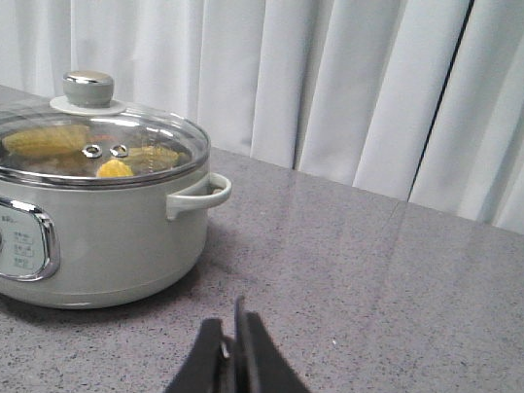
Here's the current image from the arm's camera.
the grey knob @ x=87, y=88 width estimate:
4.5 centimetres
